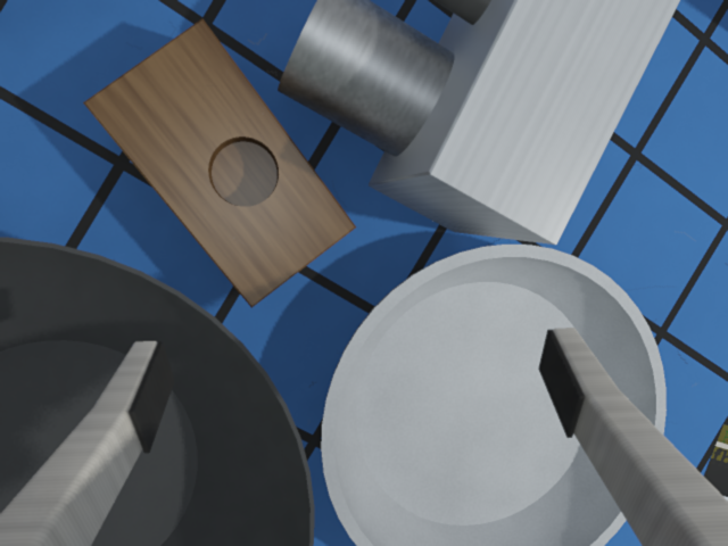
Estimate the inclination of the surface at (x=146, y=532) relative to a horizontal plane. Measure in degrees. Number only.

0

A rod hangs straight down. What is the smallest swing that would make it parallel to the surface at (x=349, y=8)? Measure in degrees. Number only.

63

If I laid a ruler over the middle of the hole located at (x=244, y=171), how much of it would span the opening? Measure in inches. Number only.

0.7

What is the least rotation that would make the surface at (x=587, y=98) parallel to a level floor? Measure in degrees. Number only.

0

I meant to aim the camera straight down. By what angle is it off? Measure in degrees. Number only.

13

